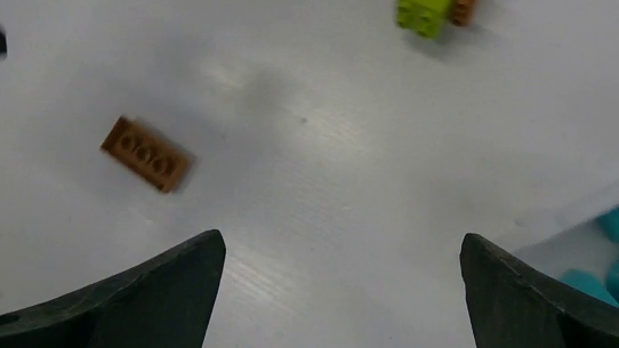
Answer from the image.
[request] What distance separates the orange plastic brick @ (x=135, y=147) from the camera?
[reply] approximately 33.6 cm
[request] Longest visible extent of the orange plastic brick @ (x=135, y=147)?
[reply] approximately 6.6 cm
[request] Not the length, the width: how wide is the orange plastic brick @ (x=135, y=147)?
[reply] approximately 3.3 cm
